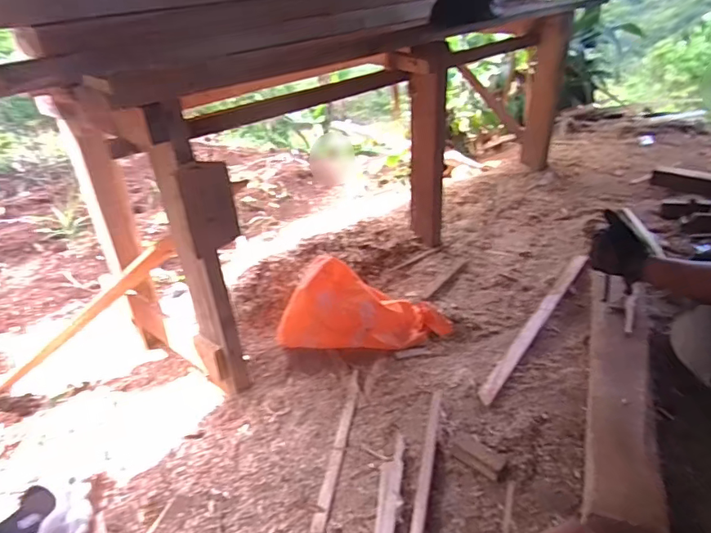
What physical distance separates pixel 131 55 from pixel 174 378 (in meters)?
0.854

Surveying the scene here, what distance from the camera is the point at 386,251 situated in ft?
5.491

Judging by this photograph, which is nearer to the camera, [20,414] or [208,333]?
[208,333]

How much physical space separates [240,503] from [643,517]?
71.7 cm

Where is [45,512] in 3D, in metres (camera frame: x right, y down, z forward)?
(-0.572, 0.453, 0.923)

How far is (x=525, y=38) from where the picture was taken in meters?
1.977

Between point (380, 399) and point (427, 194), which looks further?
point (427, 194)

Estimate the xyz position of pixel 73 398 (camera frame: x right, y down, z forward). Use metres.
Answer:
(-0.903, 0.422, 1.599)

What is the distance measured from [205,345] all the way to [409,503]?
583 millimetres

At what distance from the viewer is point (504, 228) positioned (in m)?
1.887

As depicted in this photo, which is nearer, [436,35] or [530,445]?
[530,445]

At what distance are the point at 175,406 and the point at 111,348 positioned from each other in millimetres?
612

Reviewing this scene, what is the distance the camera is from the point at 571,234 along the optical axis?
69.78 inches

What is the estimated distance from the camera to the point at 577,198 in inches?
81.51

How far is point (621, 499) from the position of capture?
2.724 feet

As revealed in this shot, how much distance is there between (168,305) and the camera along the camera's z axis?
1477 mm

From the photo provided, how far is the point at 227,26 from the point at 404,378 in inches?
39.59

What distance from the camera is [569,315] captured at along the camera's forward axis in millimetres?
1412

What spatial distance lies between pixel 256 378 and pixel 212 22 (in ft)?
2.987

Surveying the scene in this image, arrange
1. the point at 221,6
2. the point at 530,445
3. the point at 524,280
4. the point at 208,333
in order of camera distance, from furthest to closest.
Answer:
1. the point at 524,280
2. the point at 221,6
3. the point at 208,333
4. the point at 530,445

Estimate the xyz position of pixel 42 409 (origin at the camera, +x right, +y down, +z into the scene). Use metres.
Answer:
(-1.043, 0.477, 1.664)

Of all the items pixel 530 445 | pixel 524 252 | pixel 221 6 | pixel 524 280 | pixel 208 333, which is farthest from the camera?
pixel 524 252

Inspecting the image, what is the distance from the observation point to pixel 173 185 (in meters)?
0.954
